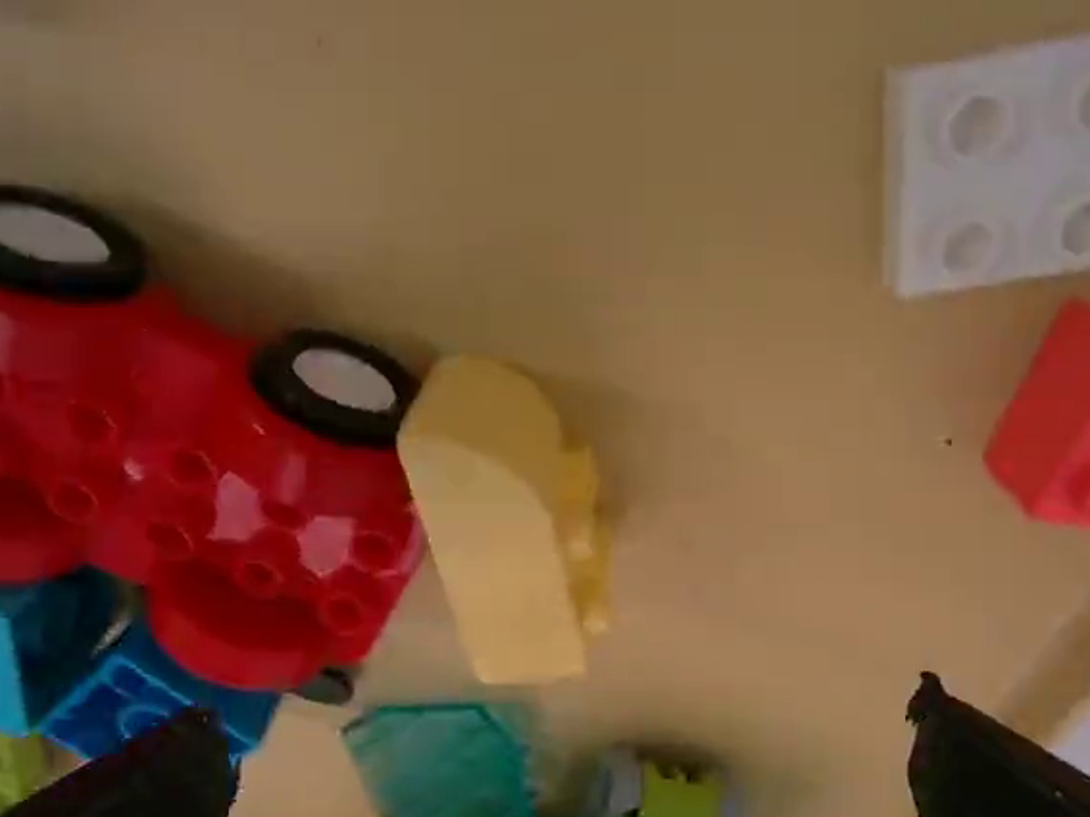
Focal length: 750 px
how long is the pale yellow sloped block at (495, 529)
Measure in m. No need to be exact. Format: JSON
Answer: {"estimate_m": 0.06}
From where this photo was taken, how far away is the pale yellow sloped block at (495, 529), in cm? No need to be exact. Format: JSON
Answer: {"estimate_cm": 12}
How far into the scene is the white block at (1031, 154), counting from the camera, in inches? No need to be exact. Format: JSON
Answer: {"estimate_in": 4}
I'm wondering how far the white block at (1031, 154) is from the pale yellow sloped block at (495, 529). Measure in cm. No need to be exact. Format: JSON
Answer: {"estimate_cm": 10}
